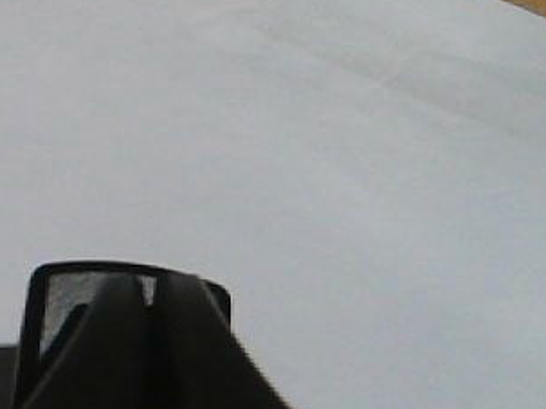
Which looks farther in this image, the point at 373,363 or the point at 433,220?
the point at 433,220

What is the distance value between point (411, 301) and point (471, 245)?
0.078ft

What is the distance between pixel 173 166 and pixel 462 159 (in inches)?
3.10

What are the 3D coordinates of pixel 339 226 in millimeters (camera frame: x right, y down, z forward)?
(16, 5, 226)

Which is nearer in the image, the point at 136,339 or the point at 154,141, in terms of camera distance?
the point at 136,339

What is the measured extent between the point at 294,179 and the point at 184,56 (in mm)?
43

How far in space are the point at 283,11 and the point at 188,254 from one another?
0.260 ft

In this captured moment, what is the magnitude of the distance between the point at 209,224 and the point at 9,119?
5.5 cm

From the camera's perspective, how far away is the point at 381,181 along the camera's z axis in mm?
235

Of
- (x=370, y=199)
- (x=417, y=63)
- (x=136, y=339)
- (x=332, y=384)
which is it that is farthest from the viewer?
(x=417, y=63)

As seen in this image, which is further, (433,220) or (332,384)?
(433,220)

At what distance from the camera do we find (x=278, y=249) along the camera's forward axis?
21.9 cm

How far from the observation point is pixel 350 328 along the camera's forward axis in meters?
0.217

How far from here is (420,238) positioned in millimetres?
232

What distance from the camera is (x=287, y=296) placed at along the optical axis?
0.705 feet

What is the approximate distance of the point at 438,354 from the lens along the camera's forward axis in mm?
221

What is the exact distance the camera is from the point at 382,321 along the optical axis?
220mm

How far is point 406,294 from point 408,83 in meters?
0.061

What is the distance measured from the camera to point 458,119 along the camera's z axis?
25.1 centimetres

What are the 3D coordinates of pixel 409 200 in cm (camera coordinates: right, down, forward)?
(3.4, -0.1, 23.6)

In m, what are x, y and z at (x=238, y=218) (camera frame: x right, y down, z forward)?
(-0.008, 0.004, 0.218)

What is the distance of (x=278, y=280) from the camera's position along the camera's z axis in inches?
8.49

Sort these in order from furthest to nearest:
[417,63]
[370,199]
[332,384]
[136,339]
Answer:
[417,63]
[370,199]
[332,384]
[136,339]
